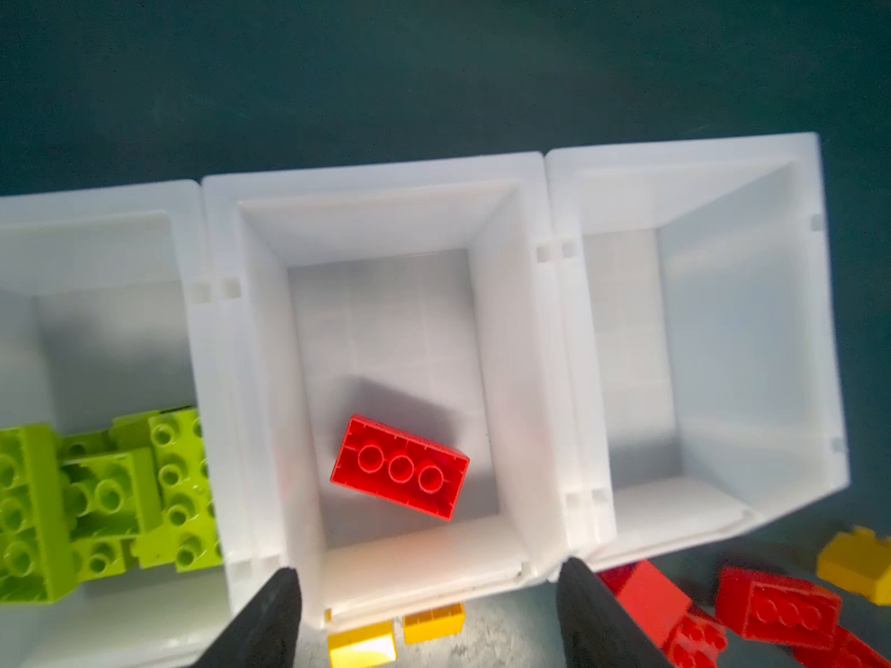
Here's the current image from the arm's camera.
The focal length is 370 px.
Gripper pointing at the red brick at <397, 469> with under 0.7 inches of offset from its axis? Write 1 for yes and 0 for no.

0

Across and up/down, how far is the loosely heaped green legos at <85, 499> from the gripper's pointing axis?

The in-plane displacement from the gripper axis to the loosely heaped green legos at <85, 499> amounts to 5.4 inches left and 1.1 inches down.

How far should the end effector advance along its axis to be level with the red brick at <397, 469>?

The gripper's remaining advance to be level with the red brick at <397, 469> is 3.1 inches.

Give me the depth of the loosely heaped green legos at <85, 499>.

Looking through the camera, the loosely heaped green legos at <85, 499> is about 6.1 inches away.

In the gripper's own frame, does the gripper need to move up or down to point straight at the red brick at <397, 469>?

In the gripper's own frame, pointing straight at the red brick at <397, 469> requires the gripper to move down.

